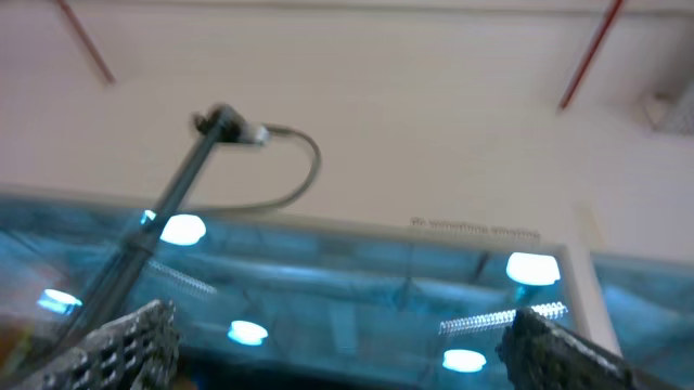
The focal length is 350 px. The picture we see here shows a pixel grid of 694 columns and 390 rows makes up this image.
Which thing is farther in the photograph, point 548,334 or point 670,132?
point 670,132

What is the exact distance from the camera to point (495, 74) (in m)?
1.472

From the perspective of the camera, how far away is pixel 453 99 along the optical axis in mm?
1568

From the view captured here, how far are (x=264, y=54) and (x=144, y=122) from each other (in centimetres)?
59.0

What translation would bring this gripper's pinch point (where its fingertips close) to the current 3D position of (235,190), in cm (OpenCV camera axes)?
(-39.3, -5.0, 118.8)

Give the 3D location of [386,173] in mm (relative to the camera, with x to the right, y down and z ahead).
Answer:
(160, -76, 1325)

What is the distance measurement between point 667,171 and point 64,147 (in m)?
2.437

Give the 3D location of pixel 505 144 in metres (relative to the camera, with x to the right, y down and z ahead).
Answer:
(0.659, -0.202, 1.426)

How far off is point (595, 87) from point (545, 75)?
0.801 ft

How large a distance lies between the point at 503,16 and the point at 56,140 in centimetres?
184.6

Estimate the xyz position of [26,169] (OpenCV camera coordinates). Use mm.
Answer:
(-1255, -98, 1379)

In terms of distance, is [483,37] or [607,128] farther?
[607,128]

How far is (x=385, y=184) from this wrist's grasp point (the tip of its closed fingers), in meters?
1.213

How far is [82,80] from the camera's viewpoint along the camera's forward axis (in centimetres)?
166.1

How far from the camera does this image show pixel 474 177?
1.327 m

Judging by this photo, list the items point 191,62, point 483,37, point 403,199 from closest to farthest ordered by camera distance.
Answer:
point 403,199
point 483,37
point 191,62

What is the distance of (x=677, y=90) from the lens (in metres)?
1.471

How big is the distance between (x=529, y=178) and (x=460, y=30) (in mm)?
623

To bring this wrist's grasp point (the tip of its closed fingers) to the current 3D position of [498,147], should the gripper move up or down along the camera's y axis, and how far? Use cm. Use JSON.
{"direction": "up", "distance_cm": 22.1}

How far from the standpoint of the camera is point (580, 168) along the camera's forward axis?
1.371m

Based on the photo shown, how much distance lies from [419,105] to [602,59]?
73.4 cm

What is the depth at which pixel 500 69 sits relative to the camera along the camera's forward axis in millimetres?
1452

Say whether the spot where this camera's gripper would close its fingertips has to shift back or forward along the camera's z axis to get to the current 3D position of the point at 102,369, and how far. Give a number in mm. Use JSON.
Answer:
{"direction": "back", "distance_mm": 27}

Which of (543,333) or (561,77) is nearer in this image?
(543,333)

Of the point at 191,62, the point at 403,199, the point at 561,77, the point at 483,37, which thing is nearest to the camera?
the point at 403,199

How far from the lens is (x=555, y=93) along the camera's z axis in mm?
1519

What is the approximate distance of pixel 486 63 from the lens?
1436mm
